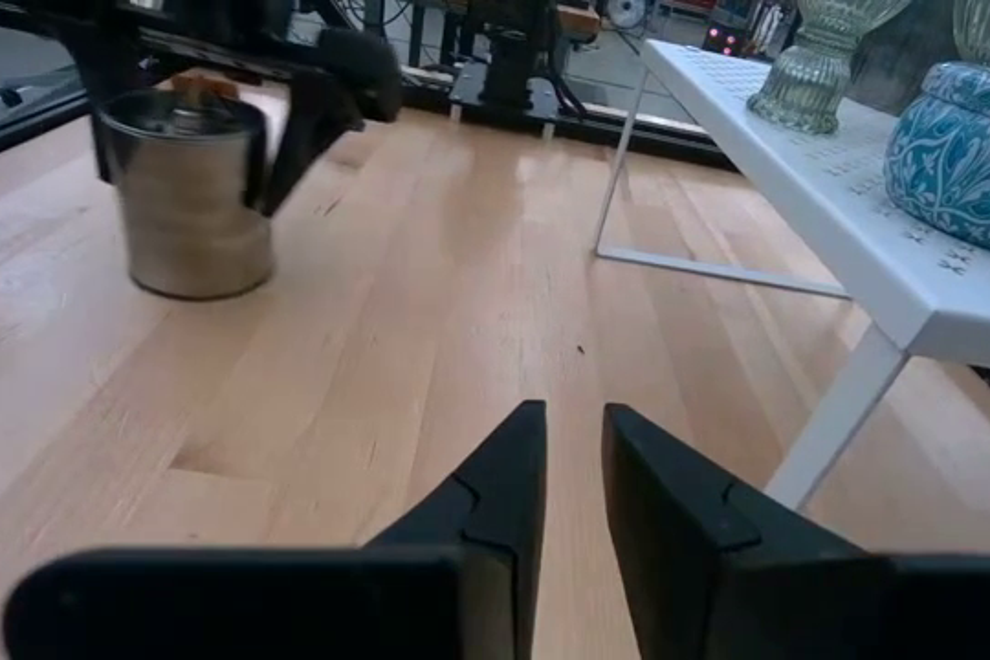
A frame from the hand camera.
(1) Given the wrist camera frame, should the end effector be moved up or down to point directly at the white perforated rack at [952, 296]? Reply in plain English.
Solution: Needs to go up.
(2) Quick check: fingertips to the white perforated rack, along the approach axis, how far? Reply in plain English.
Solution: 2.8 cm more.
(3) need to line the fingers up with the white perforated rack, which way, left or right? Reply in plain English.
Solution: Right, judging by the image.
